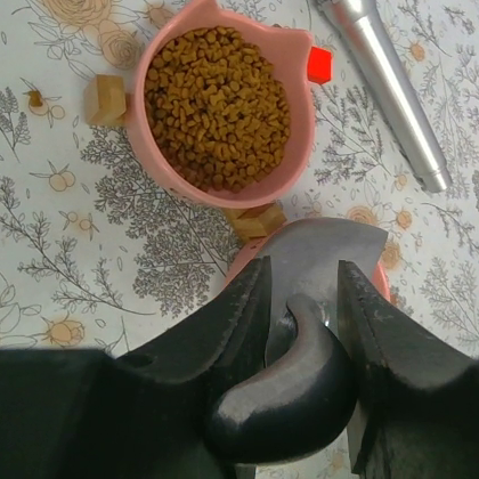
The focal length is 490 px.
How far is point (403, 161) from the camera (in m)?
0.477
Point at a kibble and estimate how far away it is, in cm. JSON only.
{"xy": [218, 113], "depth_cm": 31.0}
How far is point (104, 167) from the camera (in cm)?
31.8
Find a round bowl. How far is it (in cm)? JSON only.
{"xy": [282, 42], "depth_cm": 33.3}
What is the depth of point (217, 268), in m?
0.359
